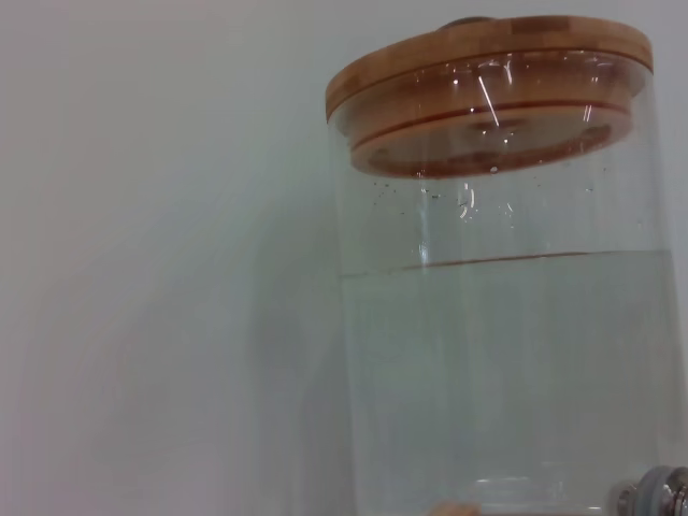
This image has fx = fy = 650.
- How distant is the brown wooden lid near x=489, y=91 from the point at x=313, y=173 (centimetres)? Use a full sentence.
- Between the point at x=313, y=173 and the brown wooden lid near x=489, y=91, the distance is 17.2 centimetres.
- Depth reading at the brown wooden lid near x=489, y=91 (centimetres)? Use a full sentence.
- The picture puts the brown wooden lid near x=489, y=91 at a depth of 25.3 centimetres.
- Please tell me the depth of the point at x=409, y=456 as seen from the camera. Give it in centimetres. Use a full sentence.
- The range from the camera to the point at x=409, y=456 is 26.2 centimetres.
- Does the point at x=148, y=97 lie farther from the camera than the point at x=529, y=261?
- yes
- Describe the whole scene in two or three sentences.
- A clear cylindrical container with a brown wooden lid stands against a plain, pale background. It is partly filled with a clear liquid, and droplets cling to the inside above the liquid's surface. Part of a shiny metallic fitting shows at the bottom right.
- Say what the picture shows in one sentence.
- The picture shows a clear, wooden-lidded container partly filled with clear liquid in front of a plain pale surface.
